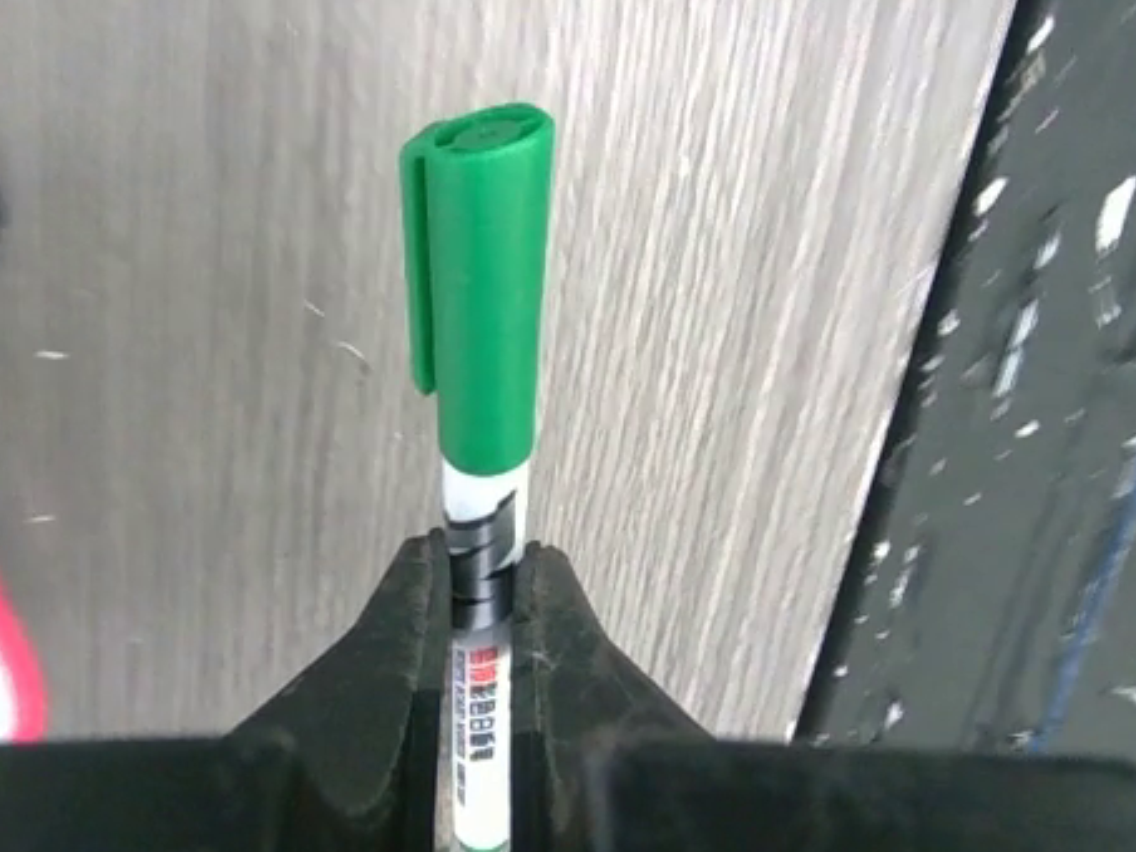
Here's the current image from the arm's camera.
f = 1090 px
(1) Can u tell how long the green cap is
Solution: 0.038 metres.
